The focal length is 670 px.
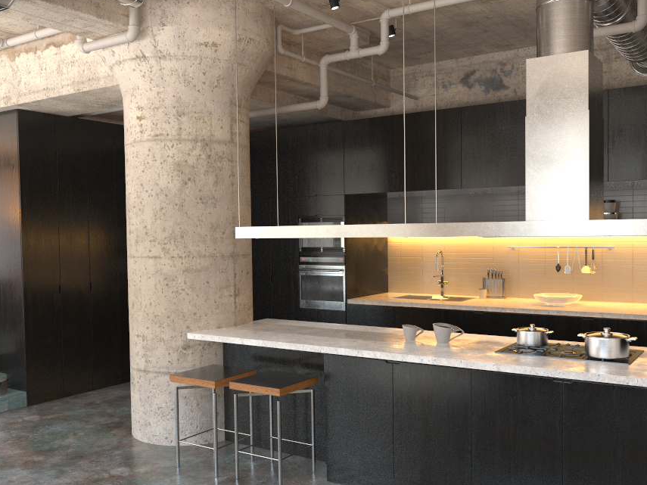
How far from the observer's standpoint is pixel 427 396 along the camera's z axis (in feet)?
13.7

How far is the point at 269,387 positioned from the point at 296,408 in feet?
2.51

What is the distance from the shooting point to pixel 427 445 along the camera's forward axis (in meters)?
4.19

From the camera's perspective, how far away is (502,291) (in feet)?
25.0

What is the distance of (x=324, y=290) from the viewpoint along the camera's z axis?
798 centimetres

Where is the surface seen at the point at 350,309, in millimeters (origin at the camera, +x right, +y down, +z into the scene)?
(318, 774, 7767)

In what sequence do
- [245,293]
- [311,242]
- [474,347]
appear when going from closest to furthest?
1. [474,347]
2. [245,293]
3. [311,242]

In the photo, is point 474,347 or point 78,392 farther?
point 78,392

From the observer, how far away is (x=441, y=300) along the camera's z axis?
777 centimetres

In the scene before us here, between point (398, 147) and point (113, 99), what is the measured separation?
2965mm

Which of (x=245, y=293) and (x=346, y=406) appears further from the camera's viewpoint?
(x=245, y=293)

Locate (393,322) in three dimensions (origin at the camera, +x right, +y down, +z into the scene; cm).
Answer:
(78, 90, 745)

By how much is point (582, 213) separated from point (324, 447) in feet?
8.44

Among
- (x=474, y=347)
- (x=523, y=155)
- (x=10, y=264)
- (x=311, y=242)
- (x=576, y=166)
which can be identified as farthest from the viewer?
(x=311, y=242)

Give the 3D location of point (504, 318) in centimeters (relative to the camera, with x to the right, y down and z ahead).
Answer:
(183, 77, 672)

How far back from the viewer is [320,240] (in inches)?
315

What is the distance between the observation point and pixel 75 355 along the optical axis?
7387 mm

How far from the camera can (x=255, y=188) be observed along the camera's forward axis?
8.55 meters

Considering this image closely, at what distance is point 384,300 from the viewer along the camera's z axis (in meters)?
7.69

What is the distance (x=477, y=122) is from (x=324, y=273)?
2.51 meters

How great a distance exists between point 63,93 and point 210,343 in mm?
2696

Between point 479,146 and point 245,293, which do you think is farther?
point 479,146

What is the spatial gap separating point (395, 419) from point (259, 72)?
3.28 m
